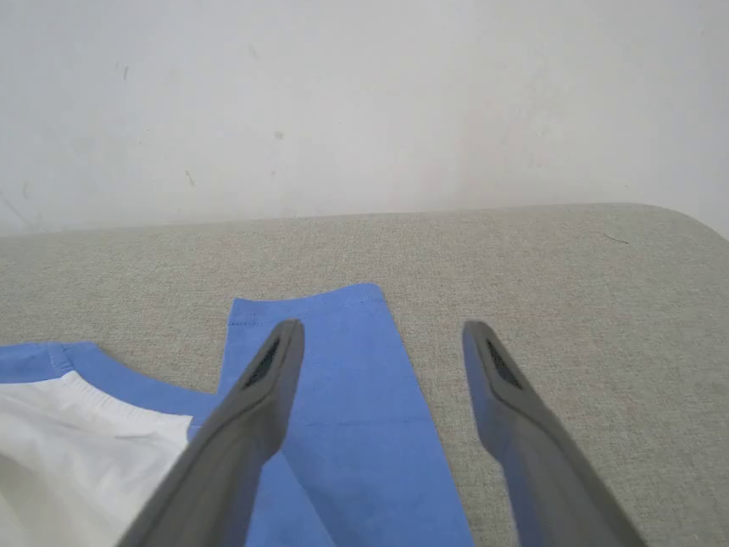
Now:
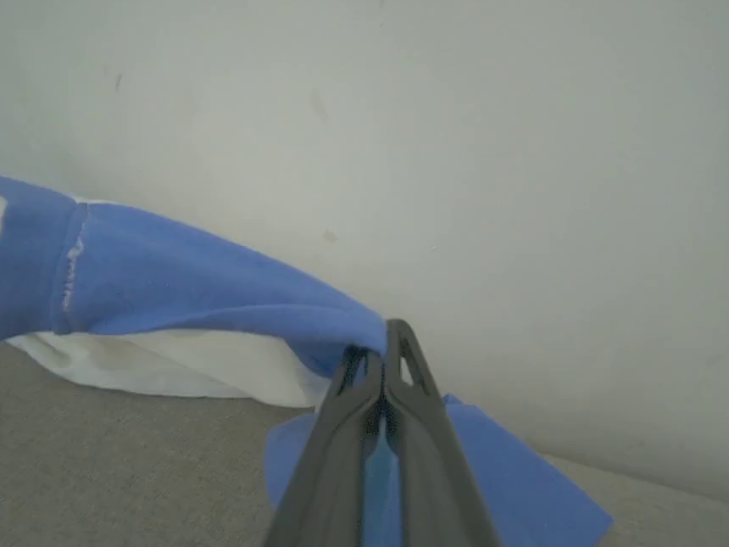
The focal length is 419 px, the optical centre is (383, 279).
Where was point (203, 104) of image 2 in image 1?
[201, 60]
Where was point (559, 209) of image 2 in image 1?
[411, 67]
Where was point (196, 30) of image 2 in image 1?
[191, 15]
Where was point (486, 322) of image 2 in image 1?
[398, 156]
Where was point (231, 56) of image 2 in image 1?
[214, 25]
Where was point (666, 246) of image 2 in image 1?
[471, 72]
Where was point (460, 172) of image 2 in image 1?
[355, 60]
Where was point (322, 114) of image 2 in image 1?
[272, 47]
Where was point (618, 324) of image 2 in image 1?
[467, 131]
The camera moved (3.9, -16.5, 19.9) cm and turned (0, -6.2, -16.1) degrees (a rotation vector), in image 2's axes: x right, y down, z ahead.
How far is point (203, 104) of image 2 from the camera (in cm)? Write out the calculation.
In image 1: (201, 60)
Lens distortion: small
With the camera's turn undone = (201, 60) rotated by (0, 6.2, 16.1) degrees = (317, 33)
Disparity in x = 317 - 203 = 114 px
Pixels from centre = 317 - 383 = -66 px
Depth = (focal length * move right - pixels from centre * move ahead) / disparity = (419 * 3.9 - (-66) * 19.9) / 114 = (1634.1 - (-1313.4)) / 114 = 2947.5 / 114 = 25.9 cm
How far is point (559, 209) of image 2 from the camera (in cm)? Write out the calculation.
In image 1: (411, 67)
Lens distortion: small
With the camera's turn undone = (411, 67) rotated by (0, 6.2, 16.1) degrees = (516, 85)
Disparity in y = 85 - 209 = -124 px
Pixels from centre = 85 - 279 = -194 px
Depth = (focal length * move down - pixels from centre * move ahead) / disparity = (419 * (-16.5) - (-194) * 19.9) / (-124) = (-6913.5 - (-3860.6)) / (-124) = -3052.9 / (-124) = 24.6 cm
